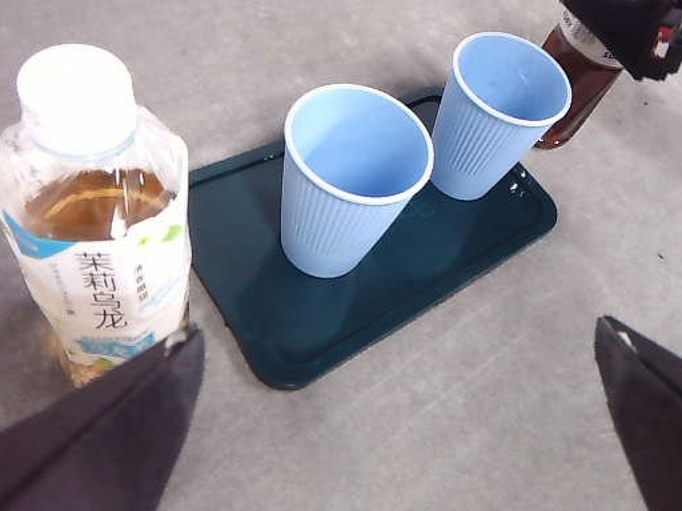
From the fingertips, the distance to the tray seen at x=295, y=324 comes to 26.4 cm.
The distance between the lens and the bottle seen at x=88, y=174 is 19.1 cm.
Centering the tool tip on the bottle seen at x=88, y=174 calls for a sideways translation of 9.9 cm to the left.
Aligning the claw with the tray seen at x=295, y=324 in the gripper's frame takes 6.7 cm to the left and 13.6 cm down.
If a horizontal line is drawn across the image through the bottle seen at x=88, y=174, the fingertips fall below it.
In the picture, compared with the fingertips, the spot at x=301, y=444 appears lower.
